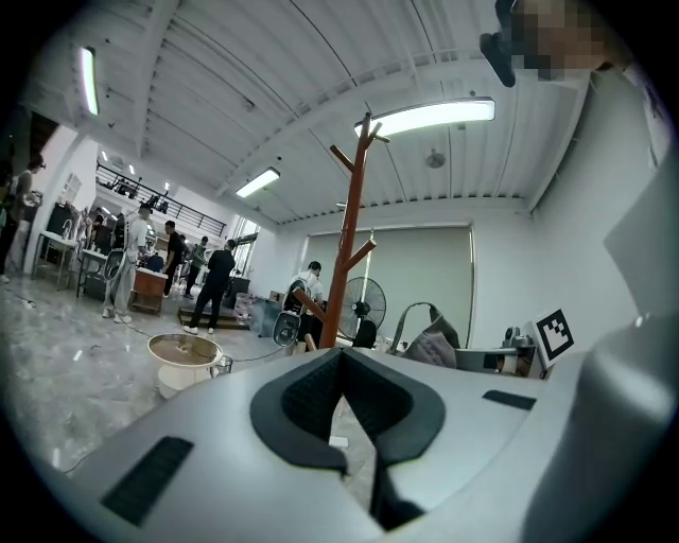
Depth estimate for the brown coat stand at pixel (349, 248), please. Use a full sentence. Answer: The z-distance from the camera to the brown coat stand at pixel (349, 248) is 0.36 m.
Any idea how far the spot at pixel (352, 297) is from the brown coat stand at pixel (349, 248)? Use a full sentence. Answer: Measured in 3D, the distance from the spot at pixel (352, 297) to the brown coat stand at pixel (349, 248) is 1.87 m.
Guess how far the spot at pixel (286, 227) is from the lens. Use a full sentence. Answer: The spot at pixel (286, 227) lies at roughly 4.06 m from the camera.
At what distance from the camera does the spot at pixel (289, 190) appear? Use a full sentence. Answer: Looking through the camera, the spot at pixel (289, 190) is about 2.72 m away.
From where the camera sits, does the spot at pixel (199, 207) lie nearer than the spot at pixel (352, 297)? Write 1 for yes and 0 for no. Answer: 0
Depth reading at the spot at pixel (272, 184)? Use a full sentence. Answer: The distance from the camera to the spot at pixel (272, 184) is 2.57 m.
